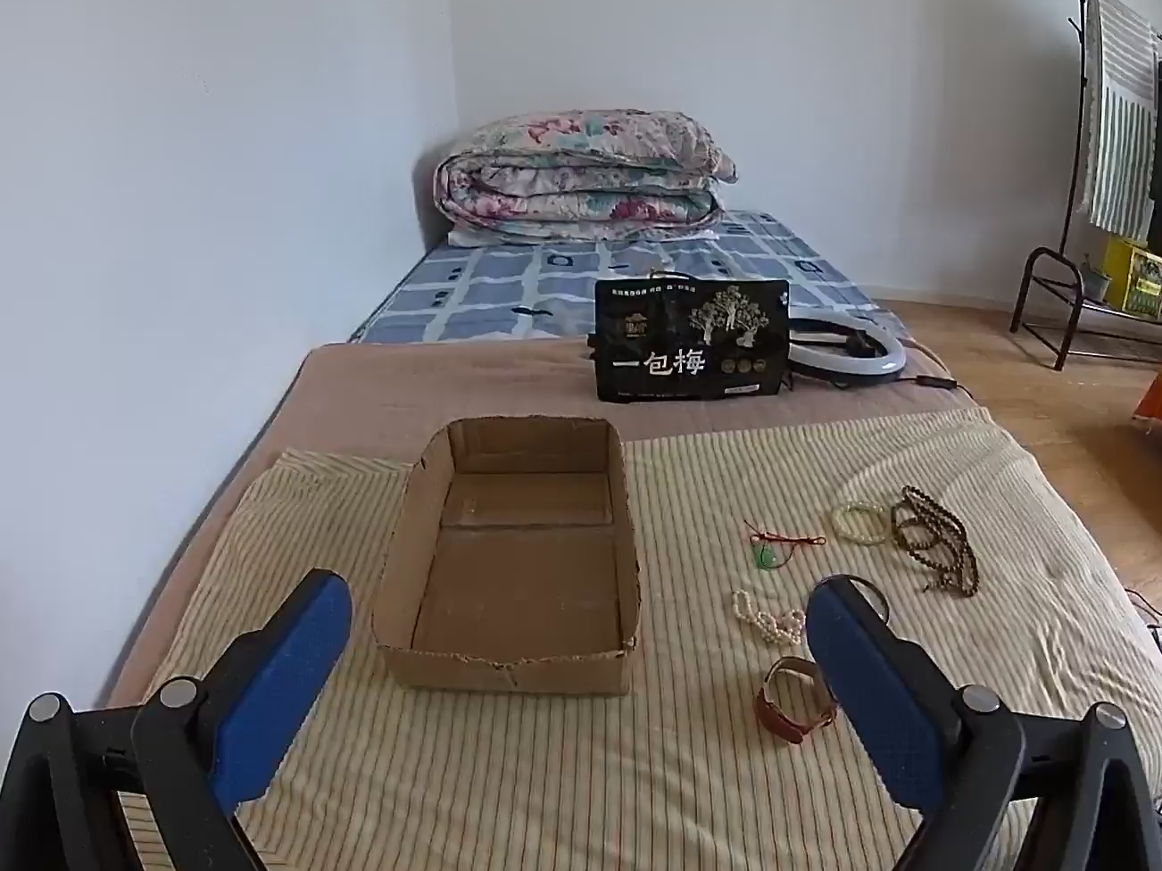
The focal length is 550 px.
After exchanging the two side halves of this picture, would the right half contain the brown-strapped watch? No
To centre the brown-strapped watch in the photo, should the camera be panned right or left? Right
